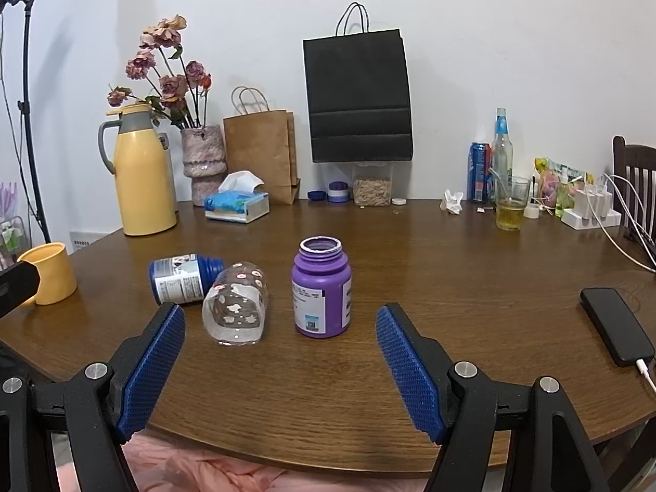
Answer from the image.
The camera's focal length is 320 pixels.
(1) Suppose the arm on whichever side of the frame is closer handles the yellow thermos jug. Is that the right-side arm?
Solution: No.
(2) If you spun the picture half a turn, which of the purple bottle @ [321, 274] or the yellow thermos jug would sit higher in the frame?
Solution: The purple bottle.
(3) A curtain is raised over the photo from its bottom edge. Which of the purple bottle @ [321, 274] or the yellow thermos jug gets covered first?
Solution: The purple bottle.
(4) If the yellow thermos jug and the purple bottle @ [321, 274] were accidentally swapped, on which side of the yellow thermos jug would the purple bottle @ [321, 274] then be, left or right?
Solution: Left.
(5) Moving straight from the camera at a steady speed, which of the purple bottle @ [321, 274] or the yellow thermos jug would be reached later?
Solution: The yellow thermos jug.
